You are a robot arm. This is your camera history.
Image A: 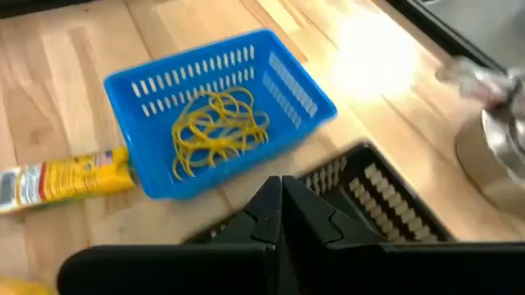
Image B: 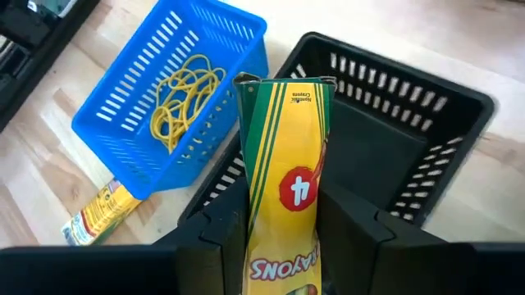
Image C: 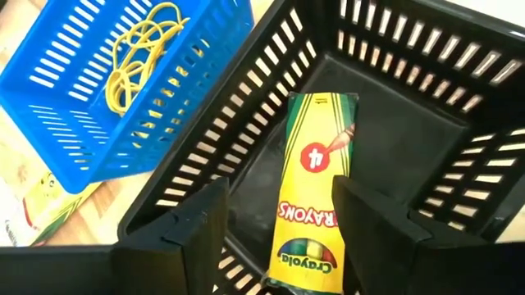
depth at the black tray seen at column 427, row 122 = 13.4 cm
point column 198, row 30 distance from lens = 12.8 cm
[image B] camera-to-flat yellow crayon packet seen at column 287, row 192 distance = 8.7 cm
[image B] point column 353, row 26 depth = 22.3 cm
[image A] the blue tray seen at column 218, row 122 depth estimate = 25.5 cm
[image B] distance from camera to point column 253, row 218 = 8.8 cm
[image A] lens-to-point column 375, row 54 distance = 33.5 cm
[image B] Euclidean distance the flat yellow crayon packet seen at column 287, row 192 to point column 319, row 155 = 1.7 cm
